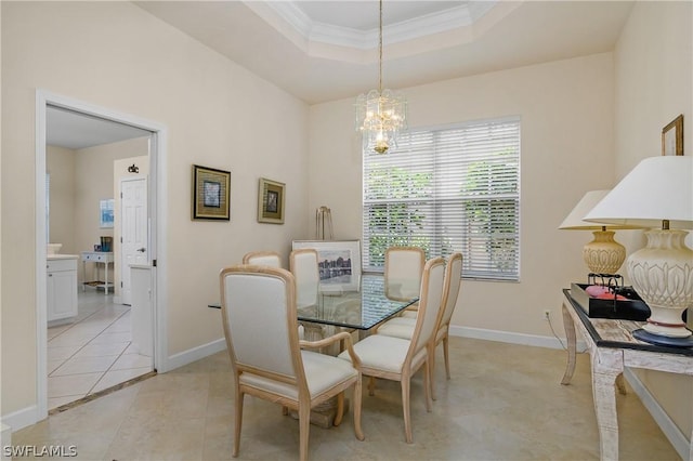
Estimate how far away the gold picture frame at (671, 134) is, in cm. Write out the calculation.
Edge pixels: (679, 114), (679, 155)
True size ≈ 24.8 cm
Size in the image = 155 − 114 = 41 px
Focal length ≈ 370 px
Distance from the camera = focal length × true size ÷ size in the image = 370 × 24.8 ÷ 41 = 223.8 cm
